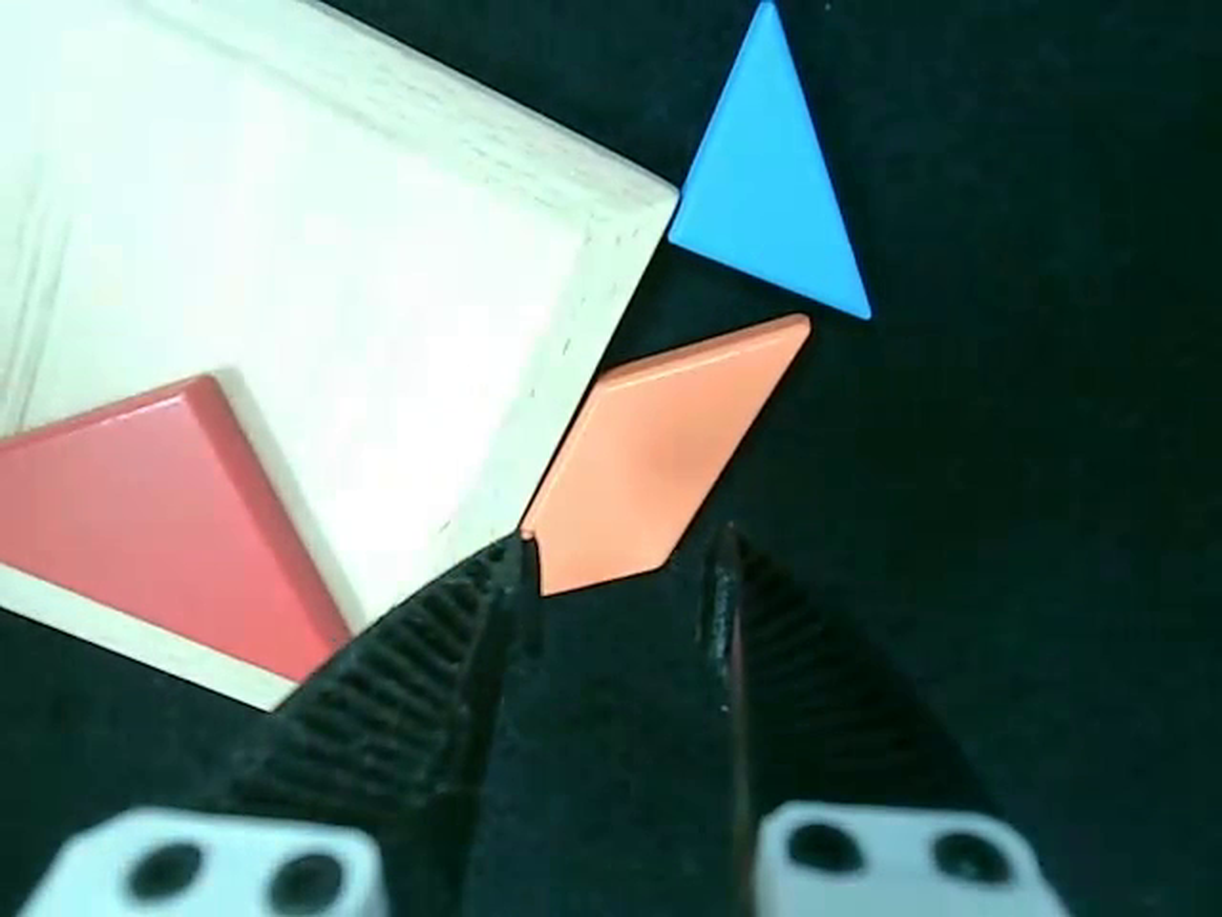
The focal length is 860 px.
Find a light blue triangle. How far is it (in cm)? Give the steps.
Position in the image: (774, 191)
Edges: (677, 203), (823, 157)
Span in pixels = sqrt((823 - 677)^2 + (203 - 157)^2) = 153 px
Physical span: about 2.2 cm
Depth = focal length * physical span / span in pixels = 860 * 2.2 / 153 = 12.4 cm
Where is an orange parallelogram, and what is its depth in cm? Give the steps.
Position in the image: (659, 449)
Edges: (555, 592), (716, 337)
Span in pixels = sqrt((716 - 555)^2 + (592 - 337)^2) = 302 px
Physical span: about 5.5 cm
Depth = focal length * physical span / span in pixels = 860 * 5.5 / 302 = 15.7 cm
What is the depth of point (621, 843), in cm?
18.8
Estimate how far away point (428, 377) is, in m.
0.146
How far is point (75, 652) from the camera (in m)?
0.170
